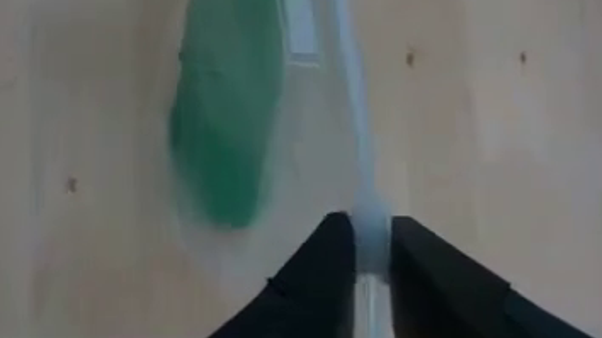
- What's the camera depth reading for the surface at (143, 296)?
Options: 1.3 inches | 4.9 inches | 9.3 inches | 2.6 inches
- 9.3 inches
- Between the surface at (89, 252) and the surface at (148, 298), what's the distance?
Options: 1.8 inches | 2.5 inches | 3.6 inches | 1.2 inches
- 1.2 inches
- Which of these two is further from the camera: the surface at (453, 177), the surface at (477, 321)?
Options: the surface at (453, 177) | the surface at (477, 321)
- the surface at (453, 177)
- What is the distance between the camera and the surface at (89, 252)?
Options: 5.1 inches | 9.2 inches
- 9.2 inches
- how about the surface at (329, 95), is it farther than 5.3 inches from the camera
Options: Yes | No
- Yes
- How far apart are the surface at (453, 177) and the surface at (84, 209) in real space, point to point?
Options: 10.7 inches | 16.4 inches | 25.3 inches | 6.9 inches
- 6.9 inches
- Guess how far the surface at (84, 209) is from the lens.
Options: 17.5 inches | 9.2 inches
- 9.2 inches
